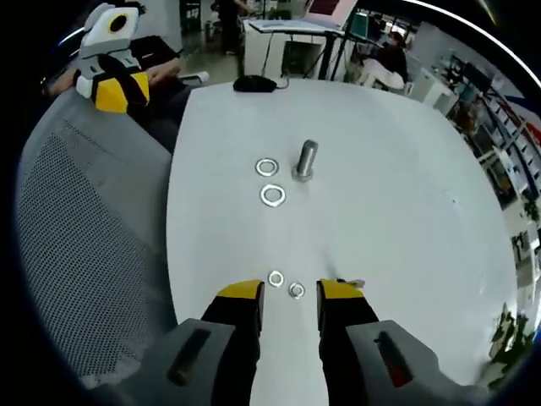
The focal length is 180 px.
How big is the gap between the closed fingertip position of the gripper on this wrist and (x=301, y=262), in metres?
0.090

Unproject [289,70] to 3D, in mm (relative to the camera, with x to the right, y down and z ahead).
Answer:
(101, -1913, 2084)

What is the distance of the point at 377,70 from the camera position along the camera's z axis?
143.9cm

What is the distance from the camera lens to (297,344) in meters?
0.164

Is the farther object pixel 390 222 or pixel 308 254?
pixel 390 222

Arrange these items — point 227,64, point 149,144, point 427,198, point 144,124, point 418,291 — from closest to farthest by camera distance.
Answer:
point 418,291 < point 149,144 < point 427,198 < point 144,124 < point 227,64

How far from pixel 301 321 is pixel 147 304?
203 millimetres

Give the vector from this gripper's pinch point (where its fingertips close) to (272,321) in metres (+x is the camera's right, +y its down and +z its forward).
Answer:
(-0.023, 0.086, 0.049)

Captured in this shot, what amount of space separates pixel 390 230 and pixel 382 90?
607 millimetres

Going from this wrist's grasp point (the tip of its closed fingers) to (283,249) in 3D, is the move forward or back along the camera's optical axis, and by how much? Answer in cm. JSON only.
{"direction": "forward", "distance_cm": 9.3}

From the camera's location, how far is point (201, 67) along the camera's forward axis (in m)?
2.225

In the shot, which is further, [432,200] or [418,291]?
[432,200]

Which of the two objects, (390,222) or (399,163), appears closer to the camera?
(390,222)

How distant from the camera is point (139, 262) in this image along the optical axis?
17.4cm

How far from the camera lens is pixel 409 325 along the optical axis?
173 millimetres

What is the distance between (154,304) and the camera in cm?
16.5

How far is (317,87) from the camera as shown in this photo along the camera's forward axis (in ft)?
1.441

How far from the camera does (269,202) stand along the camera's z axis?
249 mm

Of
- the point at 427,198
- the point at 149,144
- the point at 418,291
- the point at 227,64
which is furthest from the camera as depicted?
the point at 227,64

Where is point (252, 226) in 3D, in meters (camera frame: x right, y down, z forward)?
(-0.040, 0.031, 0.231)

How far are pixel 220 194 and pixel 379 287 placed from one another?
26.4 centimetres

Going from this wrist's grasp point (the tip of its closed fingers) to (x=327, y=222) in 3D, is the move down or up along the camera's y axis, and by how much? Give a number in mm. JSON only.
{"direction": "up", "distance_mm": 27}

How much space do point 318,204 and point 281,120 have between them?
19.7 cm

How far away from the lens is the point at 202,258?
0.667ft

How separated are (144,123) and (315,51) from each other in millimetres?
2229

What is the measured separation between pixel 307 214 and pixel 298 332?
159 mm

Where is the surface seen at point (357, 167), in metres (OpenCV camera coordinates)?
(0.137, -0.064, 0.300)
